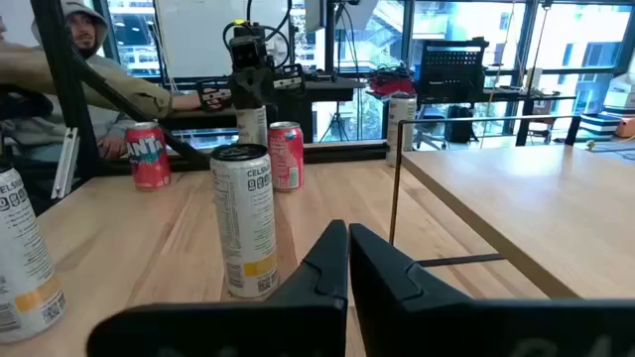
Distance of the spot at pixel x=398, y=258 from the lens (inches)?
Around 3.0 inches.

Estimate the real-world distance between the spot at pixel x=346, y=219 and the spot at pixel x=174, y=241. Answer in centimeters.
Straight line: 25.6 centimeters.

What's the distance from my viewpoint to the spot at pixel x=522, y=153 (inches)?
That's 13.0 inches.

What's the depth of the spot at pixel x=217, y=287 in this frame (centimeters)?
Somewhere near 36.2 centimeters.

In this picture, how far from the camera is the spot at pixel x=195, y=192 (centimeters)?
Its depth is about 61.0 centimeters.

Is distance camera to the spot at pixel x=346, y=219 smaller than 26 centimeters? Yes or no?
No.

